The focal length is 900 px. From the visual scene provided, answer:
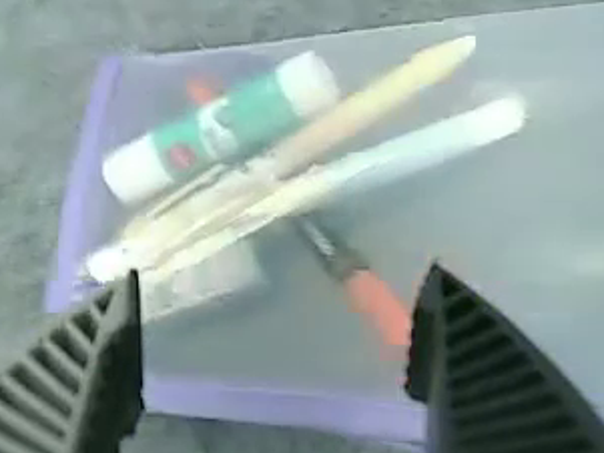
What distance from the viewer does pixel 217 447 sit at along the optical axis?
0.297 meters

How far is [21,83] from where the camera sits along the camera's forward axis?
13.10 inches

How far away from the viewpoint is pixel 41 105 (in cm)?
33.0

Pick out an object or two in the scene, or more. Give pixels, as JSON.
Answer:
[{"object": "glue stick", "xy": [223, 125]}]

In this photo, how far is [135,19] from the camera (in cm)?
34.8

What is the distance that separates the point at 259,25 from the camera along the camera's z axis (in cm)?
35.4

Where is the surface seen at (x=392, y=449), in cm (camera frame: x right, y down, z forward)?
(2.9, 7.2, 30.4)

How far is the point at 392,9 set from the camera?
1.194 feet

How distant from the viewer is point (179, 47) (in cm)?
34.6

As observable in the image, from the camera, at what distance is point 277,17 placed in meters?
0.357

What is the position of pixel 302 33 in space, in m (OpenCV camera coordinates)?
(0.000, -0.076, 0.355)
